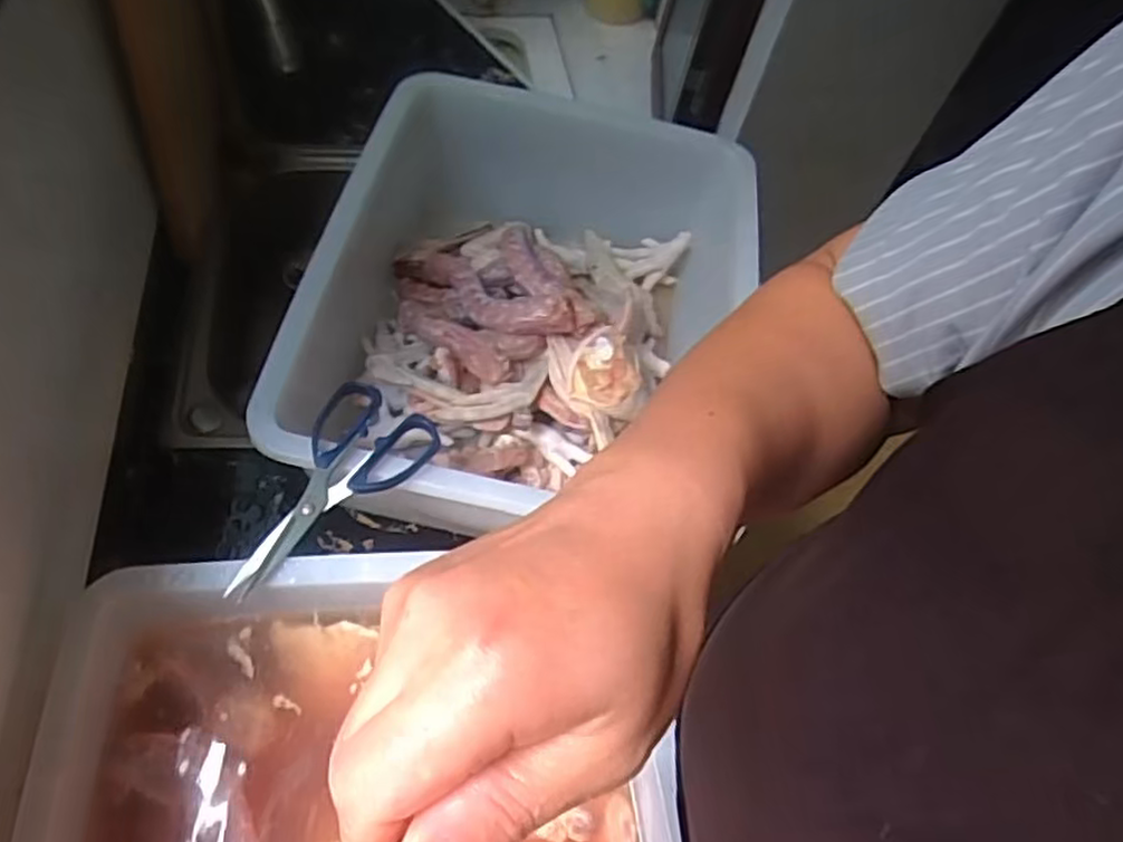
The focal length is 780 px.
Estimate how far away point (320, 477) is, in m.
0.554
